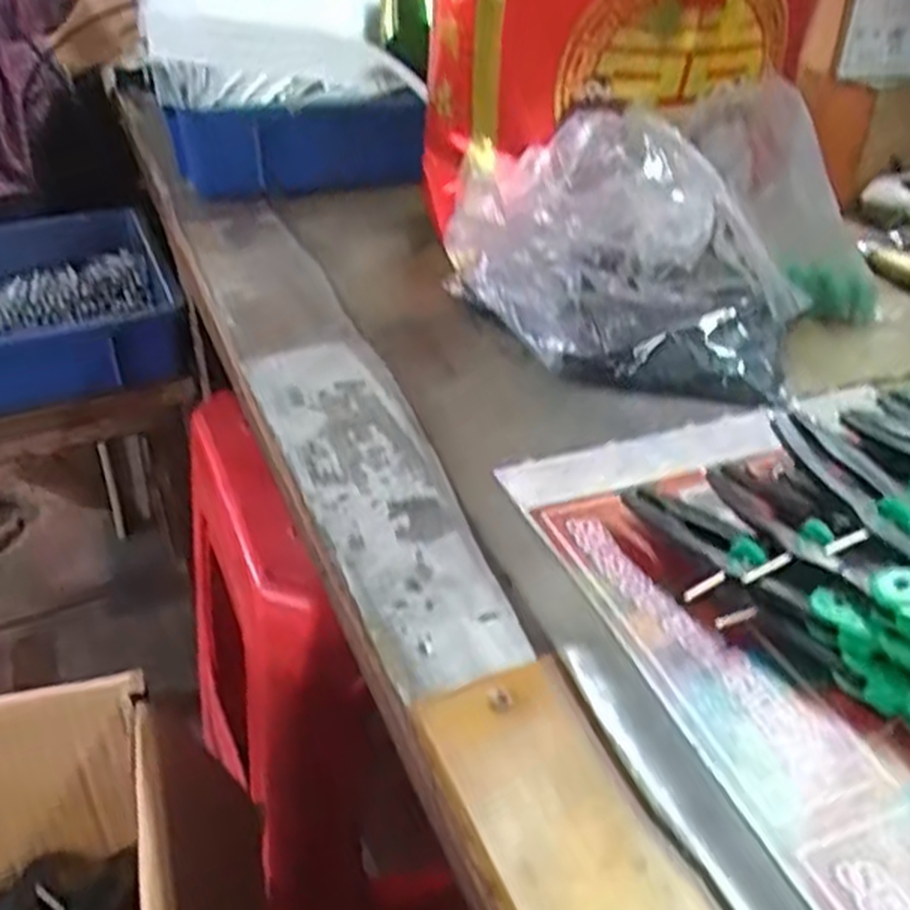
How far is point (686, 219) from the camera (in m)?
0.484
